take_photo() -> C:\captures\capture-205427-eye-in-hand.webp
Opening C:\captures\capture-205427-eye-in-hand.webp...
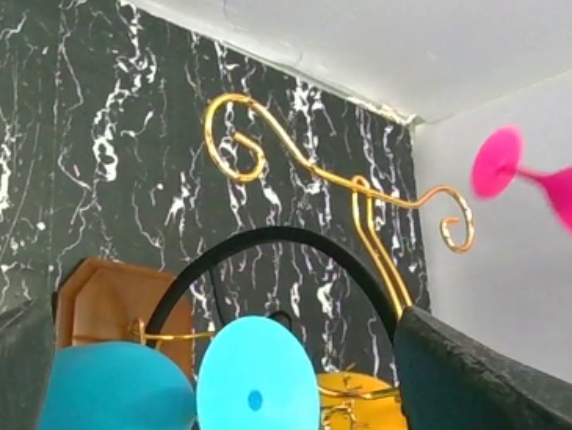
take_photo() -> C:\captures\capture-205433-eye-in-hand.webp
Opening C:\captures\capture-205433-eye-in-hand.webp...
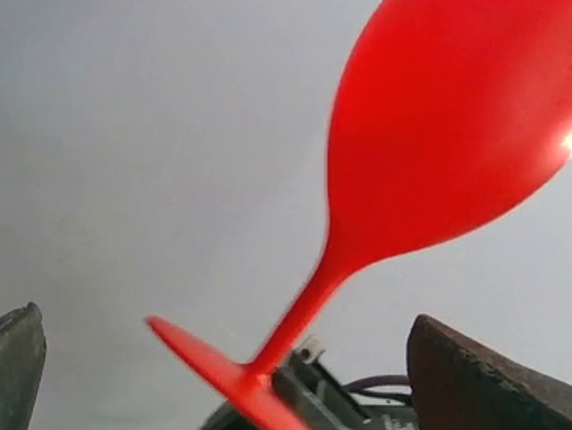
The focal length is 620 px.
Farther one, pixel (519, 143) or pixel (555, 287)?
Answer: pixel (555, 287)
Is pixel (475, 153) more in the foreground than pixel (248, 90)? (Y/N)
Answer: Y
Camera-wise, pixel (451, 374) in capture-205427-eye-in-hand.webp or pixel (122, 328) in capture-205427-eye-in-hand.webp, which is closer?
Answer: pixel (451, 374) in capture-205427-eye-in-hand.webp
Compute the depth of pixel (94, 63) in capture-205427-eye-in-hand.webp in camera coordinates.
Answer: 582 mm
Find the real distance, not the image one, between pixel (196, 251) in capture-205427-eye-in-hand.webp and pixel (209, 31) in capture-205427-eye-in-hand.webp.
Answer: 265 mm
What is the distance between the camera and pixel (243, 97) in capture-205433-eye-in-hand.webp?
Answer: 750 mm
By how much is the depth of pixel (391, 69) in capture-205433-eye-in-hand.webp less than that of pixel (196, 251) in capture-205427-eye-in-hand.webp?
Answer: 428 mm
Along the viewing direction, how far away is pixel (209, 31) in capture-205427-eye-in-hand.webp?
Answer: 710 mm
